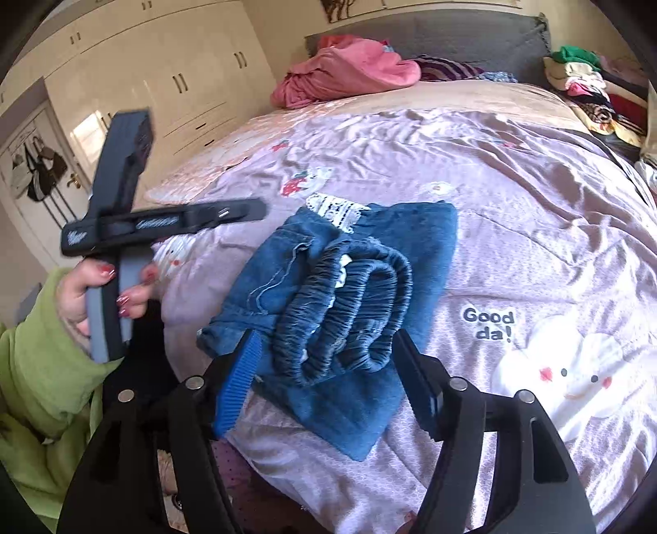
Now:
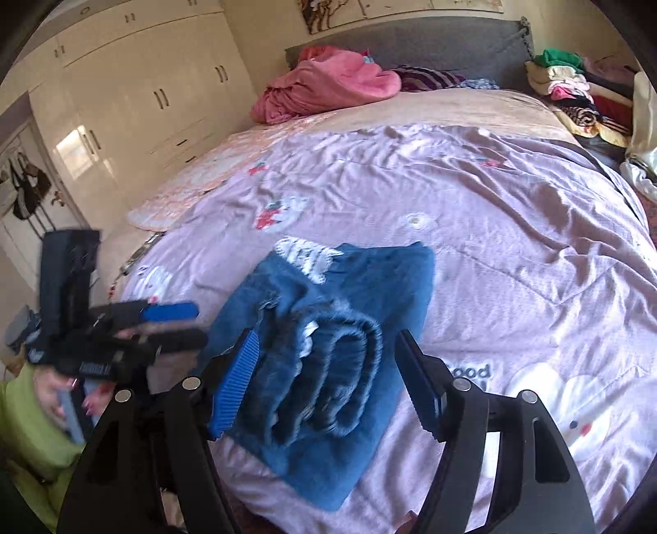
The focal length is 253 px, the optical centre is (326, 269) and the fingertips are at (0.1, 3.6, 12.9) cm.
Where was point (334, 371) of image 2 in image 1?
[365, 307]
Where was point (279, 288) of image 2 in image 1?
[312, 233]
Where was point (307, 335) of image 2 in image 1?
[342, 265]
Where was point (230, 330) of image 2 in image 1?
[259, 274]
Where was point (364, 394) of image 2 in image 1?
[395, 329]
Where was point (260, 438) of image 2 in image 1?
[287, 376]
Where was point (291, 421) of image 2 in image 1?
[322, 354]
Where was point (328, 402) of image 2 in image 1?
[361, 334]
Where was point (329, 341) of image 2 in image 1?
[363, 272]
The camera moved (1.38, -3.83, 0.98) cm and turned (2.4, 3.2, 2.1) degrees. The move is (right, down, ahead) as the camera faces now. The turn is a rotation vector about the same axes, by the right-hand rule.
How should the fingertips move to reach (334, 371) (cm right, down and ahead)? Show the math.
Match in image 1: (365, 307)
Lens distortion: too large to triangulate
Depth by eye ≈ 16.5 cm
Right of the camera ≈ 0.6 cm
Down from the camera ≈ 7.0 cm
Offset = (right, down, depth) - fingertips = (0.6, 7.0, 16.5) - (0.1, 3.6, 12.9) = (0.5, 3.4, 3.6) cm
Would closing now pinch that exact spot? no
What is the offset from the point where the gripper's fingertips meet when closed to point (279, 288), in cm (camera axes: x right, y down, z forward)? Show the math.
Match in image 1: (312, 233)
Lens distortion: small
Corrected for the turn = (312, 233) rotated by (-2.4, -3.2, -2.1) degrees = (297, 244)
Parallax in y = 244 - 288 = -44 px
Pixels from centre = 244 - 269 = -25 px
Depth = (focal length · move down - pixels from centre · move ahead) / parallax = (253 · (-3.83) - (-25) · 0.98) / (-44) = (-968.99 - (-24.5)) / (-44) = -944.49 / (-44) = 21.5 cm
Right of the camera = (x - centre x) · depth / focal length = (279 - 326) · 21.5 / 253 = -4.0 cm
Down from the camera = (y - centre y) · depth / focal length = (288 - 269) · 21.5 / 253 = 1.6 cm
Offset = (right, down, depth) - fingertips = (-4.0, 1.6, 21.5) - (0.1, 3.6, 12.9) = (-4.1, -2.0, 8.6) cm
Would closing now pinch that exact spot? no
